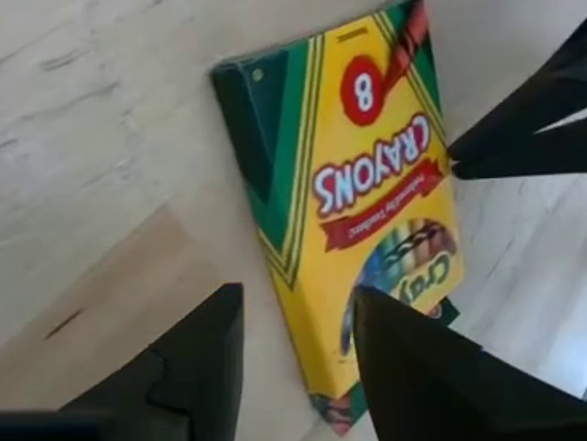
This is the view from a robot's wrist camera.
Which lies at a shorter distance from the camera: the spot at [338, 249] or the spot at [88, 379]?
The spot at [88, 379].
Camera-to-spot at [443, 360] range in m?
0.073 metres.
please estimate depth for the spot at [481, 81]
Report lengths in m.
0.194 metres.
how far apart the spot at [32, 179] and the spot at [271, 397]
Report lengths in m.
0.090 metres.
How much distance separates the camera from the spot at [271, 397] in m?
0.147 metres.
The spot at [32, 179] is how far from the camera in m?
0.093 metres.
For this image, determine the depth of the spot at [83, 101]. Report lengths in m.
0.097 metres.
